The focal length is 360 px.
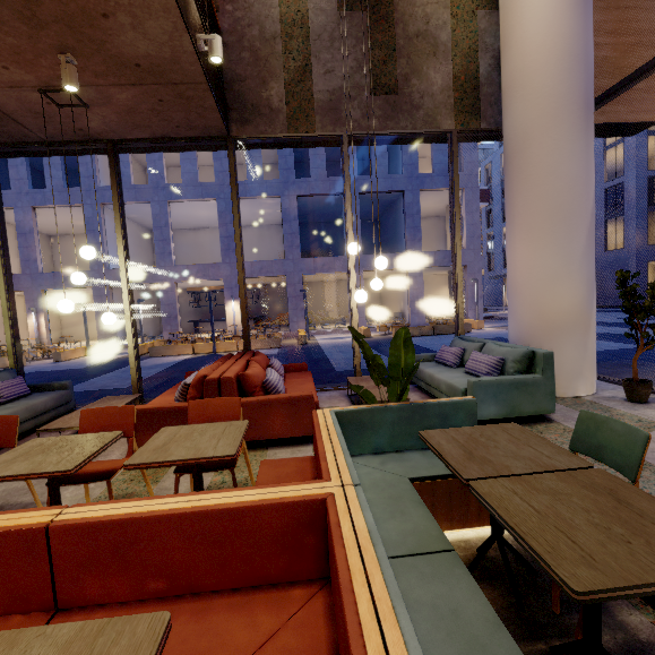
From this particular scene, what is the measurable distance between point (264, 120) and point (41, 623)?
268 inches

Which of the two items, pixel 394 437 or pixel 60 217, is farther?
pixel 60 217

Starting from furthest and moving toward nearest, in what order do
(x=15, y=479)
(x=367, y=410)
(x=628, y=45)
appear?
(x=628, y=45), (x=367, y=410), (x=15, y=479)

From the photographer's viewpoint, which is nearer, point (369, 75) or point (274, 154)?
point (369, 75)

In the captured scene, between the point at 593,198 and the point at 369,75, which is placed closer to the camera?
the point at 593,198

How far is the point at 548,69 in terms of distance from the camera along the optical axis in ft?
16.9

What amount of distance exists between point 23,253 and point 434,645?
2842cm

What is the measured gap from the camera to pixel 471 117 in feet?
21.7

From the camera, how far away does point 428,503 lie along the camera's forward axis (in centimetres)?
241

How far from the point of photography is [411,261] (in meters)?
23.9

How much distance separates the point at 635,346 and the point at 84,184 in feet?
92.5

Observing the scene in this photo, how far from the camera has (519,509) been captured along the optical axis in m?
1.41

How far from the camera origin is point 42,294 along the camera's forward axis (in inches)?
869

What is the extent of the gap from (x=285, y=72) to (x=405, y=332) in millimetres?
5658

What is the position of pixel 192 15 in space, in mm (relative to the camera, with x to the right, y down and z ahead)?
(-1524, -3528, 4102)

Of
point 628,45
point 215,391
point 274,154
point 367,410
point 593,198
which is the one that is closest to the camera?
point 367,410

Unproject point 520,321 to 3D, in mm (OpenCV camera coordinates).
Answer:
(3028, -85, 5717)

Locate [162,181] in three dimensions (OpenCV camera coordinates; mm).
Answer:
(-10190, -8980, 22244)

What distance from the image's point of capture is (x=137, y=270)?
73.6ft

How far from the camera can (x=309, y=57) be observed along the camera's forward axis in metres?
6.30

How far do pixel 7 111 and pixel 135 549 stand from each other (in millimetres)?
6541

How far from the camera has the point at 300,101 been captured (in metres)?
6.33

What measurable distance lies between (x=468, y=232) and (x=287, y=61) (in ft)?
67.5
